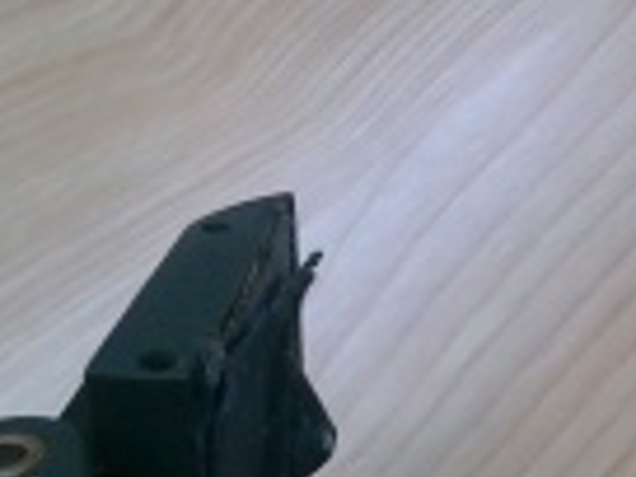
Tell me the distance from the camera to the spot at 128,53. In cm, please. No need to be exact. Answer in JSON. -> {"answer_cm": 19}
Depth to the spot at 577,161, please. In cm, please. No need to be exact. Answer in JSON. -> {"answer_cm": 19}
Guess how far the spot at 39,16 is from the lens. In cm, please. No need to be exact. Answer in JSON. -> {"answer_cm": 19}
